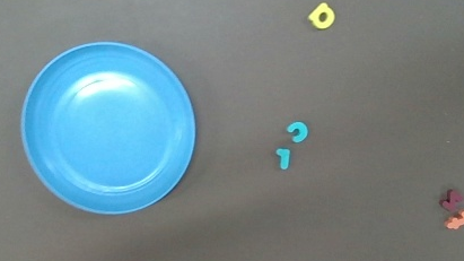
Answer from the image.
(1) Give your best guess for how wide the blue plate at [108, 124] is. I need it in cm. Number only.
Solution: 19.8
